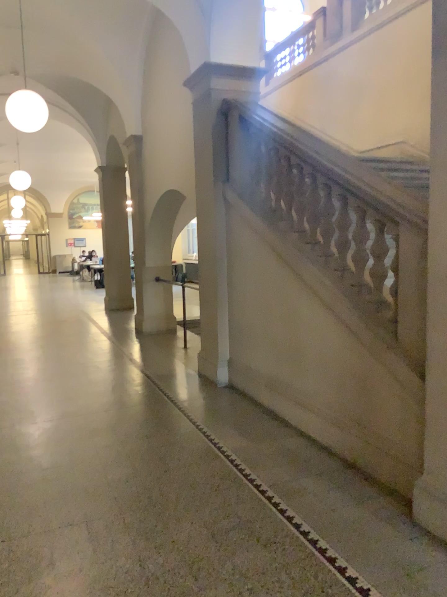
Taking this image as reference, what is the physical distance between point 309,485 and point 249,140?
312 centimetres

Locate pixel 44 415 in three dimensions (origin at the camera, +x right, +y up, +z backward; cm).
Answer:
(-162, -112, -448)

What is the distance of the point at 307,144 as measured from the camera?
378 centimetres

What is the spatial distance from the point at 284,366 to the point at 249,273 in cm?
102

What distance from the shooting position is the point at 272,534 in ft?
8.54

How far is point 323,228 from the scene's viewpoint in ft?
12.3

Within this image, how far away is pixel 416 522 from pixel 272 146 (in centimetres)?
313

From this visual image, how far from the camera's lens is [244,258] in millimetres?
4832

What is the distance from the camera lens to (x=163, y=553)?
2469 mm

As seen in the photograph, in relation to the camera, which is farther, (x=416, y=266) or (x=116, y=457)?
(x=116, y=457)

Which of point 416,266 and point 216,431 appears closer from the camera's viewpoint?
point 416,266

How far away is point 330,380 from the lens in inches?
140

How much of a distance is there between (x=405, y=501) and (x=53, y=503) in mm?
2057

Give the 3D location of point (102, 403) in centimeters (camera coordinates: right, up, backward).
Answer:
(-116, -107, -476)

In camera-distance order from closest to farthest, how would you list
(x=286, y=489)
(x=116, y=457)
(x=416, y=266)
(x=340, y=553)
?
(x=340, y=553) → (x=416, y=266) → (x=286, y=489) → (x=116, y=457)

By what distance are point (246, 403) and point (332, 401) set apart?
4.51 feet

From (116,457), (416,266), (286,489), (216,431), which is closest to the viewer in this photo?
(416,266)

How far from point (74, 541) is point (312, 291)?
2246mm

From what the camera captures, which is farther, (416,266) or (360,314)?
(360,314)

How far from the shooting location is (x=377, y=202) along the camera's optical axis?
313 centimetres

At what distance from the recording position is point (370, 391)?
3.16 metres

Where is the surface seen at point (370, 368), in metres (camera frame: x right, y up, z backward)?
(0.94, -0.49, -3.14)

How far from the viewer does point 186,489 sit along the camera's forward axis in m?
3.09
